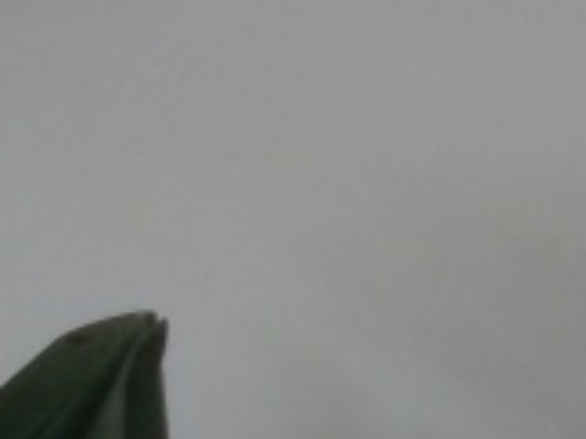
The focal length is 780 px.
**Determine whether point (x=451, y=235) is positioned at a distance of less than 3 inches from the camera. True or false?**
false

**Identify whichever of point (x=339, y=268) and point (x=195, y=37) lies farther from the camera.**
point (x=195, y=37)

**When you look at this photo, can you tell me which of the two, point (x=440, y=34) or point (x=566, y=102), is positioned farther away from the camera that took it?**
point (x=440, y=34)

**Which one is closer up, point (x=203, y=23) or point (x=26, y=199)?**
point (x=26, y=199)

